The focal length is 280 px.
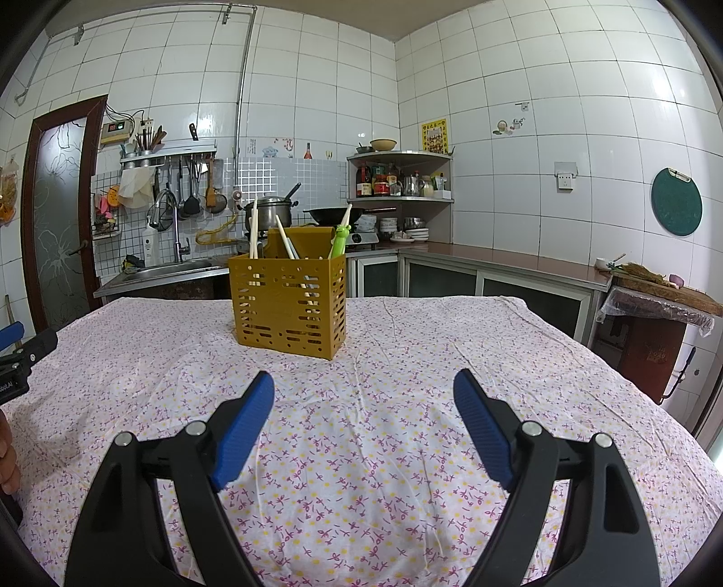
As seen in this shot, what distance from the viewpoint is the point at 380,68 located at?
181.7 cm

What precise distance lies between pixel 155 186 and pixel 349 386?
5.199 ft

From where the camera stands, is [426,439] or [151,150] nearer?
[426,439]

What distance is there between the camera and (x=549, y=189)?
4.075 feet

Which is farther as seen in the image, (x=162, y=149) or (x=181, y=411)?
(x=162, y=149)

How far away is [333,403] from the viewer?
264 mm

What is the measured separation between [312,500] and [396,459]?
74 millimetres

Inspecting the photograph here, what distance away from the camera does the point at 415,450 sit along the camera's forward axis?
0.660ft

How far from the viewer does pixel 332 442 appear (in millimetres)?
214

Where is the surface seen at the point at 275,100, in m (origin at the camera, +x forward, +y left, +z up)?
(1.442, 0.578, 1.309)

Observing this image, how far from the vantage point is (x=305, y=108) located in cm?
158.3

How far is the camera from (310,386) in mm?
293

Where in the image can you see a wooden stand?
[659,312]

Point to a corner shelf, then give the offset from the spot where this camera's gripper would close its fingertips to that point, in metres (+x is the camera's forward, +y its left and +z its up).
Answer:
(400,180), offset (1.752, -0.272, 0.877)

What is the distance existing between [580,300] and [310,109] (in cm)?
194.2

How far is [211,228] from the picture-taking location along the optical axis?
4.626 feet

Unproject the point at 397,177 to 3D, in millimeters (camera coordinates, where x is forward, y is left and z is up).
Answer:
(1909, -262, 882)

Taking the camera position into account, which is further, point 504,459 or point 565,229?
point 565,229

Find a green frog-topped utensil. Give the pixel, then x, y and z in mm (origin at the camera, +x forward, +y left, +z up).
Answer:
(340, 237), at (388, 31, 84)

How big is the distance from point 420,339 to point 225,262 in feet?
3.49
